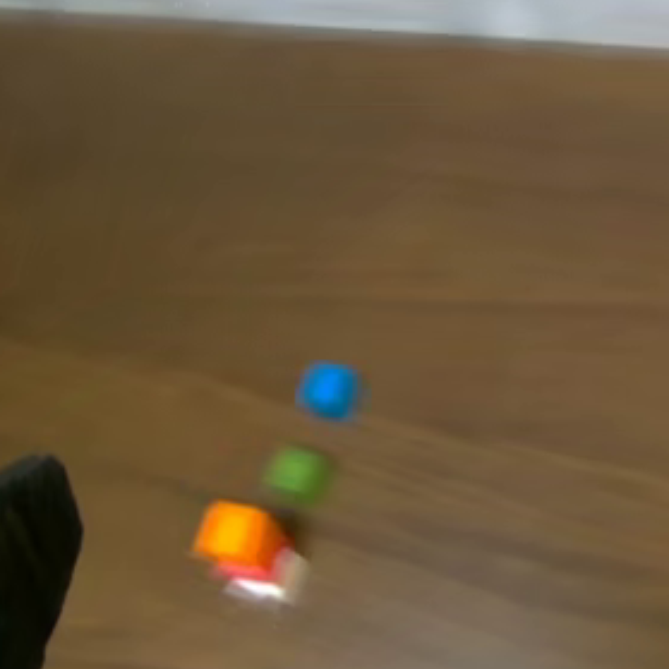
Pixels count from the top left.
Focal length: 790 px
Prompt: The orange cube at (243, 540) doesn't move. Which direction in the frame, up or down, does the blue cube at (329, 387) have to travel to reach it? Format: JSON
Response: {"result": "down"}

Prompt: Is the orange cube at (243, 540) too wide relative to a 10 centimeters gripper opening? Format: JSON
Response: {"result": false}

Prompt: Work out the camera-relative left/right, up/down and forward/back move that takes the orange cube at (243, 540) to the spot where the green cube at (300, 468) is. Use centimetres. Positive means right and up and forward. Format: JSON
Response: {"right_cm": 1.8, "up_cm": 2.1, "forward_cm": 7.3}

